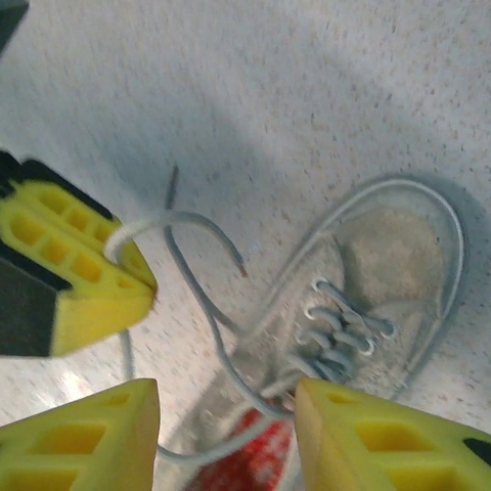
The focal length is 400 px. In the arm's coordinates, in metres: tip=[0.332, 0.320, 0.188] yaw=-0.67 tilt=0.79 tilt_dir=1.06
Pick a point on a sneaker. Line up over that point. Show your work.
Sneaker: pixel (354, 312)
Going straight down, the gripper lands at: (264, 390)
Gap right in the picture ≈ 0.048 m
Gap up in the picture ≈ 0.038 m
Picture right, in the arm's axes = (cos(yaw), sin(yaw)) = (cos(-0.67), sin(-0.67)) = (0.784, -0.621)
Picture up, in the arm's axes = (-sin(yaw), cos(yaw)) = (0.621, 0.784)
Move = gap right × picture right + gap up × picture up = 0.048 × (0.784, -0.621) + 0.038 × (0.621, 0.784) = (0.061, 0.000) m
Goal = tip + move = (0.332, 0.320) + (0.061, 0.000) = (0.393, 0.320) m
Distance to move = √(0.061² + 0.000²) = 0.061 m
Lined up before the move (within 0.02 m)? 0.061 ≥ 0.02, so no
